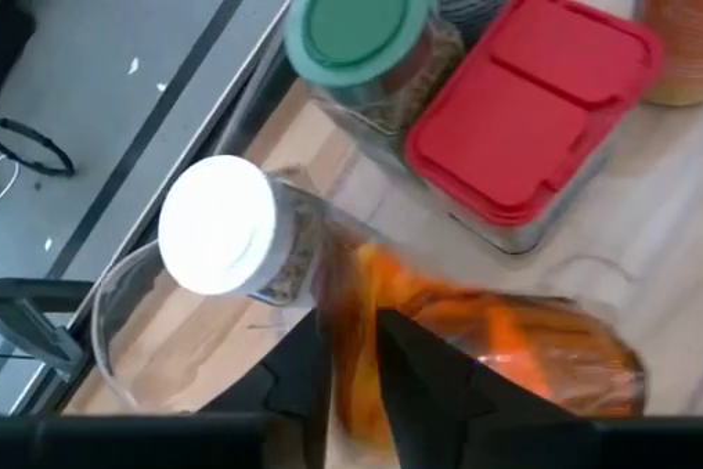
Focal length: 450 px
- Is the white-lid jar @ column 231, row 227 the wrong answer to 'which is more to the left in this image, the white-lid jar @ column 231, row 227 or the green-lid jar @ column 352, row 39?'
A) no
B) yes
- A) no
- Looking through the camera, which side of the green-lid jar @ column 352, row 39 does the white-lid jar @ column 231, row 227 sit on, left or right?
A) right
B) left
- B) left
